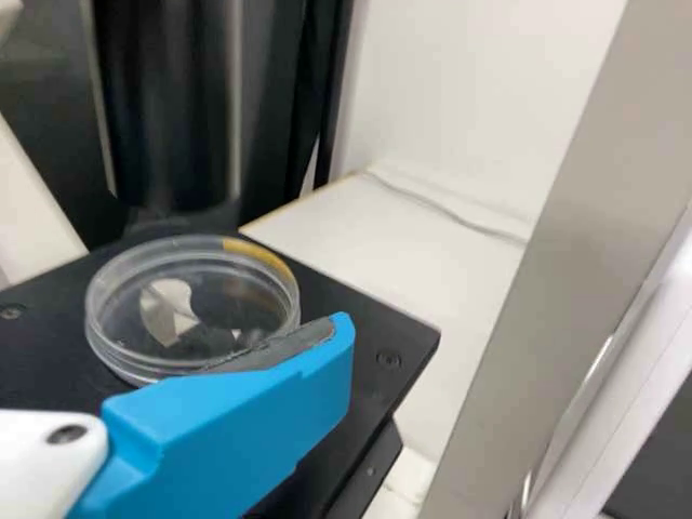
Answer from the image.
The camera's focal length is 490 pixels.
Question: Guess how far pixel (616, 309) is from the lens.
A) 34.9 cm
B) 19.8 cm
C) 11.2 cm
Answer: C) 11.2 cm

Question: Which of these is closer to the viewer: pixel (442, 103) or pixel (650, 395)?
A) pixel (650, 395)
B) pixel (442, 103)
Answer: A) pixel (650, 395)

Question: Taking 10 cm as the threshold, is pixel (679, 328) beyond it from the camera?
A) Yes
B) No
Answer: A) Yes

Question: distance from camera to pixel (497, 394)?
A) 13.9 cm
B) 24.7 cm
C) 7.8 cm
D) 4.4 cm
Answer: A) 13.9 cm

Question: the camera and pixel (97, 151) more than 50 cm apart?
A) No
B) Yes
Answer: B) Yes

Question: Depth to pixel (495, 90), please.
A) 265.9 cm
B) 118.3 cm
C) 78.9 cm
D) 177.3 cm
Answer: C) 78.9 cm

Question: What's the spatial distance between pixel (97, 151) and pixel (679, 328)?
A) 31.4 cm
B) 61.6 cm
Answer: B) 61.6 cm

